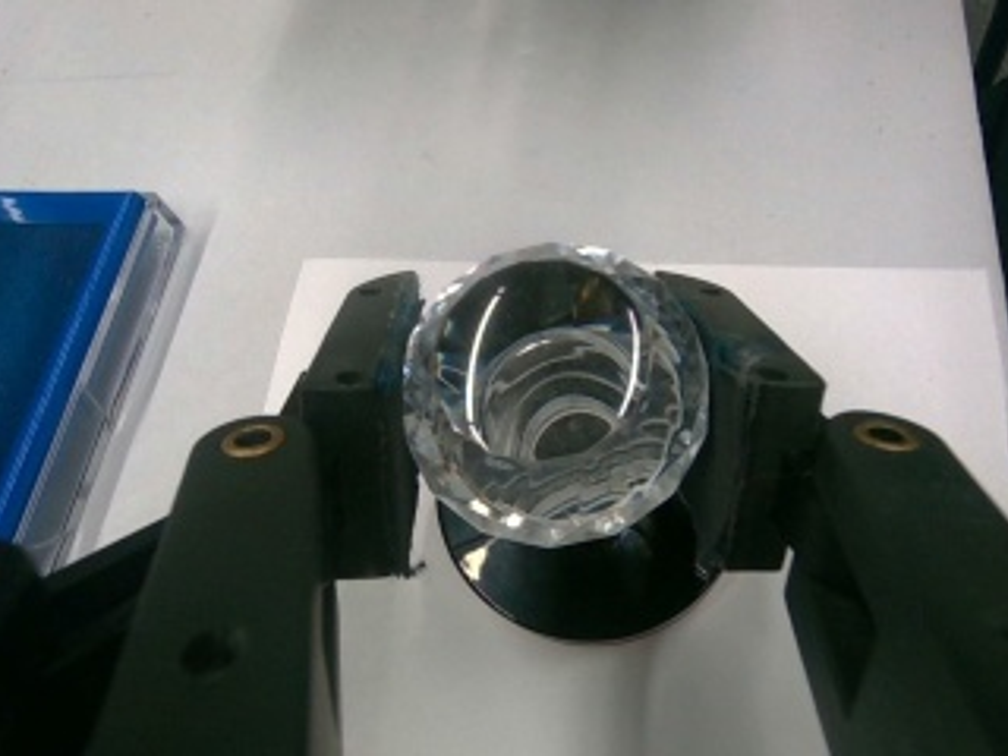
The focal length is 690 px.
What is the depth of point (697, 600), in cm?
11.7
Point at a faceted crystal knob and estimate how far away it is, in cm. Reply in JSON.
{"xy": [600, 407], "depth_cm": 9.2}
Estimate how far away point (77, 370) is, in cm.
14.9
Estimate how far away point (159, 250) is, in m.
0.17
